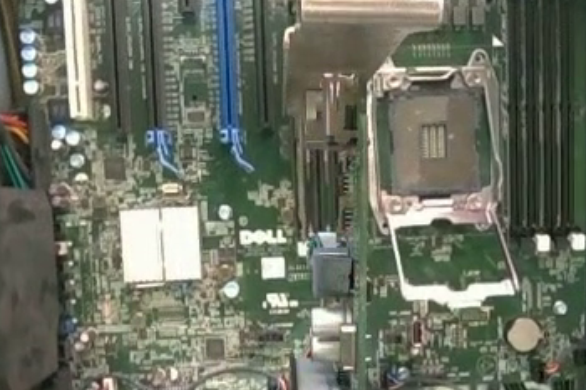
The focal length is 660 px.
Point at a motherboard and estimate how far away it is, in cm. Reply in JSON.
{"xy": [295, 171], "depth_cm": 37.5}
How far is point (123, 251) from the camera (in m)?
0.37
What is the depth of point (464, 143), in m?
0.38
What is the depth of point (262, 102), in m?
0.37
